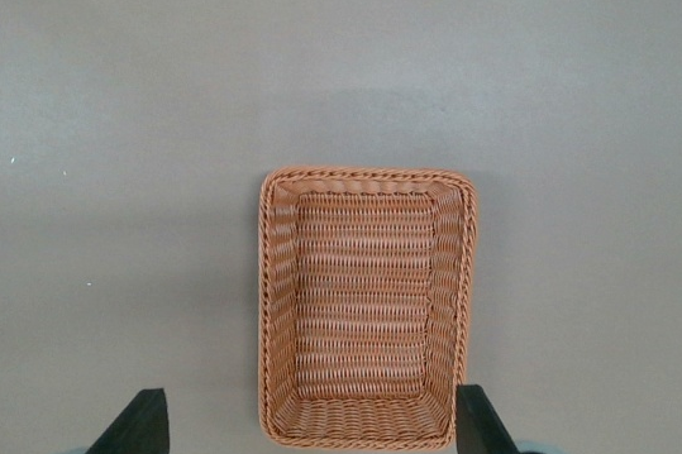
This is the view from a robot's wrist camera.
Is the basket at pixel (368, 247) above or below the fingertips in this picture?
Above
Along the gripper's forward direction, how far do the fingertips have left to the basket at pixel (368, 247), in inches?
17.4
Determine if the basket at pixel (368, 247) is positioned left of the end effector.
No
